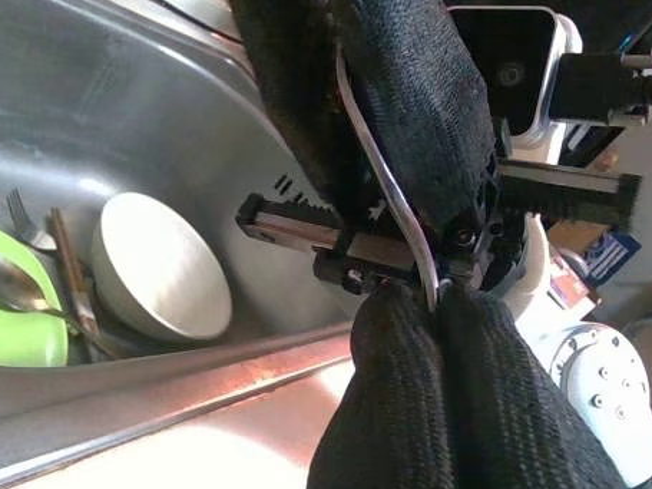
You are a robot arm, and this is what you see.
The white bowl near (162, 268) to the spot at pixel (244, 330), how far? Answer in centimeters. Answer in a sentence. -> As the crow flies, the white bowl near (162, 268) to the spot at pixel (244, 330) is 10.3 centimeters.
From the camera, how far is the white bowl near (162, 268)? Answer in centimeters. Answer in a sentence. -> The camera sees the white bowl near (162, 268) at a depth of 57.0 centimeters.
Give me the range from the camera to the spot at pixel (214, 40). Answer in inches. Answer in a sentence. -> From the viewpoint of this photo, the spot at pixel (214, 40) is 26.3 inches away.
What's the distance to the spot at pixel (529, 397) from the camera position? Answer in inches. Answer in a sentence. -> The spot at pixel (529, 397) is at a depth of 2.5 inches.
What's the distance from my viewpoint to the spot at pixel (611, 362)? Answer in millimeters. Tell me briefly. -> The depth of the spot at pixel (611, 362) is 224 millimeters.
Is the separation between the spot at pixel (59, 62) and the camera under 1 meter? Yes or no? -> yes
